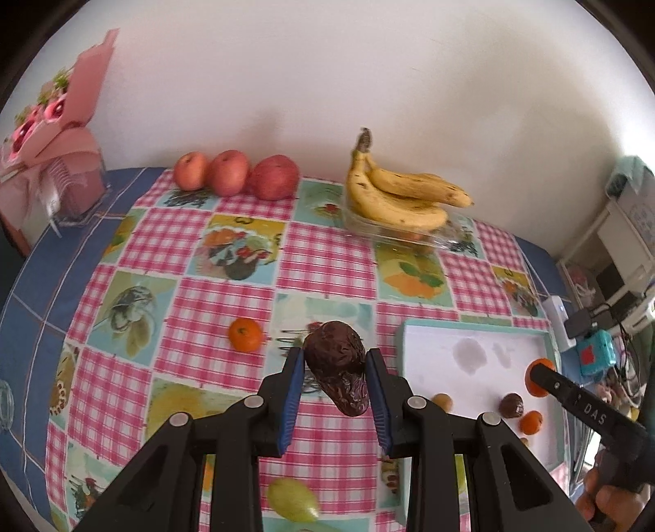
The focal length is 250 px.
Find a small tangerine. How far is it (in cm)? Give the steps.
Pixel: (245, 334)
Edge pixels: (246, 317), (246, 353)
Span in the image = 353 − 317 = 36 px
Physical span ≈ 3.6 cm
Depth = focal length × physical span / span in the image = 250 × 3.6 / 36 = 25.0 cm
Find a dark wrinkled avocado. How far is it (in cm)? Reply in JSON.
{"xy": [338, 359], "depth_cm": 11.8}
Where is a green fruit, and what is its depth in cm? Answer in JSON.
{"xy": [292, 498], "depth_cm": 15.3}
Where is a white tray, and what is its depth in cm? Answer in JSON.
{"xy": [470, 340], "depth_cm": 30.4}
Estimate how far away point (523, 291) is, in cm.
39.2
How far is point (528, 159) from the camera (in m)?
0.346
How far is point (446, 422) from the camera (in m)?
0.061
